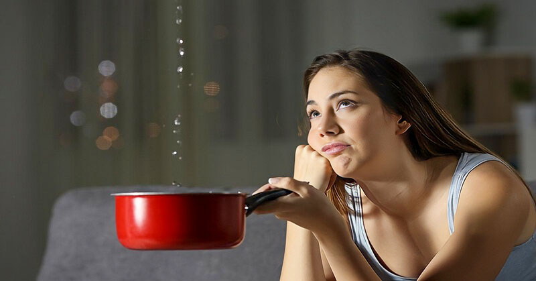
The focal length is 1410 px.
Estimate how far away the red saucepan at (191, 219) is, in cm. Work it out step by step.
Opposite edges: (111, 195), (291, 192)
Physical size ≈ 21.3 cm
Size in pixels = √((291 − 111)² + (195 − 192)²) = 180 px
Depth = focal length × physical size / size in pixels = 1410 × 21.3 / 180 = 166.8 cm
